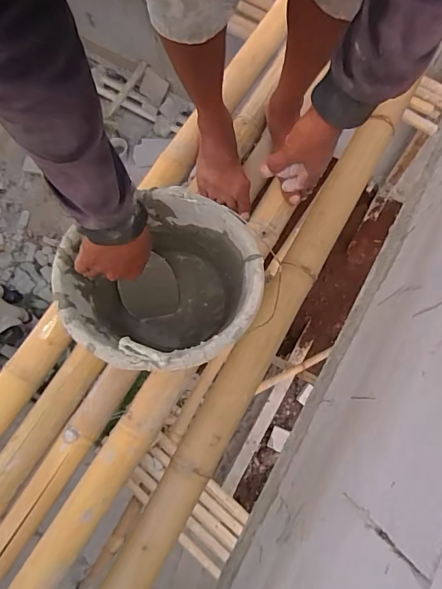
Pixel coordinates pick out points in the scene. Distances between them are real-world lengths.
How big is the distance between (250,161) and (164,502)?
0.674 m

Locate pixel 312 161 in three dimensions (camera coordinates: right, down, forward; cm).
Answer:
(11.1, -16.1, 49.8)

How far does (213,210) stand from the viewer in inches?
24.13

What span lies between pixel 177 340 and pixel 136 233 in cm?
29.0

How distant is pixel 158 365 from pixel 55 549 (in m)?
0.381

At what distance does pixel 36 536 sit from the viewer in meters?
0.716

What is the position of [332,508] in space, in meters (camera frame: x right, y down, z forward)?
(0.187, 0.353, 0.703)

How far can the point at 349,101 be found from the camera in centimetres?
42.5

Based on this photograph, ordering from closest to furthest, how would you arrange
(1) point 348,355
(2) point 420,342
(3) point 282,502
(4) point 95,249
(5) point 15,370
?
(4) point 95,249, (2) point 420,342, (5) point 15,370, (3) point 282,502, (1) point 348,355

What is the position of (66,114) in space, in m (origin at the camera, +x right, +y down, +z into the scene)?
(-0.122, -0.146, 0.344)

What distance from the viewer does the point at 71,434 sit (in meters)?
0.738

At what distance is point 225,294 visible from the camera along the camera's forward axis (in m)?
0.760

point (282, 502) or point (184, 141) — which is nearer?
point (184, 141)

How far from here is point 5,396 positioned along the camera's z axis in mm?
747

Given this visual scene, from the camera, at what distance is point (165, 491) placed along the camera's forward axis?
0.813 meters

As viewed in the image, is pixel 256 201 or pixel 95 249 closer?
pixel 95 249

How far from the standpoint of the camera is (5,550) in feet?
2.313

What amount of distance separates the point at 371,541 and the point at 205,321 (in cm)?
41.0

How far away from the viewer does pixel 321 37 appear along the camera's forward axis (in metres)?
0.637

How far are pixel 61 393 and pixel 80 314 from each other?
0.212 m

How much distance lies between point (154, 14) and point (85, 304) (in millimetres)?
397

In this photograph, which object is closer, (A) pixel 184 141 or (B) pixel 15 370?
(B) pixel 15 370

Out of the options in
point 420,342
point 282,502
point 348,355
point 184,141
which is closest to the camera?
point 420,342
